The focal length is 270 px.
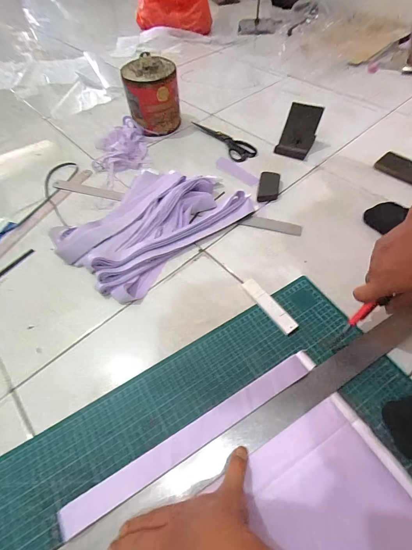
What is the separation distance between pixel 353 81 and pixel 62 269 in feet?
3.86

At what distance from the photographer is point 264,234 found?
569mm

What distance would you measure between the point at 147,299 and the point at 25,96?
100.2 cm

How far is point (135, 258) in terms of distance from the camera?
1.700ft

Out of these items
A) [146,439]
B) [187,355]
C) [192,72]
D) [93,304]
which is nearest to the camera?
[146,439]

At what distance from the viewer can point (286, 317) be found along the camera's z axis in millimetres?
450

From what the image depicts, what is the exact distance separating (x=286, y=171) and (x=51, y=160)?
0.64m

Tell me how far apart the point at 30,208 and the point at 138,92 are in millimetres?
400

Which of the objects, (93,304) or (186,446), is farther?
(93,304)

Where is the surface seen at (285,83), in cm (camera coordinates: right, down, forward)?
(29.5, -70.8, 98.8)

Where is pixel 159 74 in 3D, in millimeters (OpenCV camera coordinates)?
(-120, -514, 685)

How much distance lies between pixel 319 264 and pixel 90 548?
0.53 meters

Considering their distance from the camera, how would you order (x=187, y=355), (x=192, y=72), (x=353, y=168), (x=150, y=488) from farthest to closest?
(x=192, y=72) > (x=353, y=168) > (x=187, y=355) > (x=150, y=488)

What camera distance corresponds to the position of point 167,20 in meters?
1.26

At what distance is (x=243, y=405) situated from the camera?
1.238 feet

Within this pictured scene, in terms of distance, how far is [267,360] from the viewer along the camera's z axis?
42.1 cm

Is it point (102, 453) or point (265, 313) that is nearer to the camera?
point (102, 453)

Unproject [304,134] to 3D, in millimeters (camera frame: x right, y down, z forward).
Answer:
(263, -376, 713)

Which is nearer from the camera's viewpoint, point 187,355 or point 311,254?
point 187,355

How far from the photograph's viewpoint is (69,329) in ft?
1.53

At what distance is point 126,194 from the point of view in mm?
644

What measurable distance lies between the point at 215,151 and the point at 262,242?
13.32 inches

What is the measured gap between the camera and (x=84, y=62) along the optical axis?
101.8 centimetres
